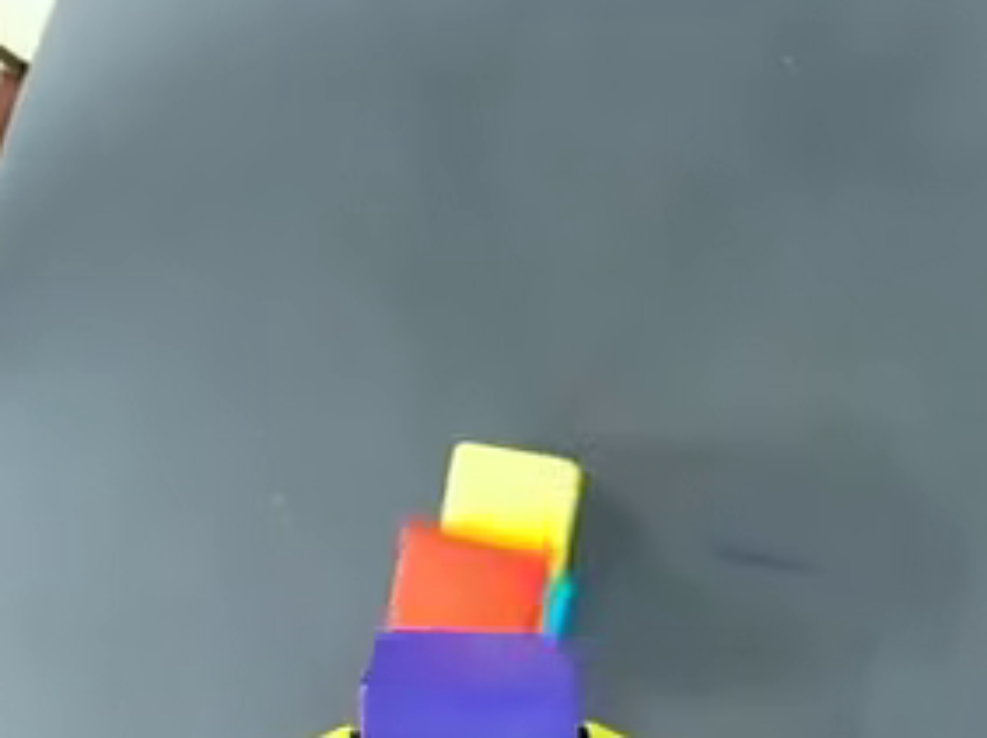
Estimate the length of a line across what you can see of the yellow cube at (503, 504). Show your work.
Physical size ≈ 3.3 cm
Endpoints: (444, 494), (572, 517)
Apparent size = √((572 - 444)² + (517 - 494)²) = 130 px
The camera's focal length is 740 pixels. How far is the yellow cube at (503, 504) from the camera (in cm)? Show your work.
Distance from the camera = focal length × physical size / apparent size = 740 × 3.3 / 130 = 18.8 cm
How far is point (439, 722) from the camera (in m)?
0.09
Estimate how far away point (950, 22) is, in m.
0.24
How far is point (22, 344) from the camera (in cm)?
32.4
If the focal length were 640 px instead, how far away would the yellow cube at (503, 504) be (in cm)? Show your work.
Distance from the camera = focal length × physical size / apparent size = 640 × 3.3 / 130 = 16.2 cm
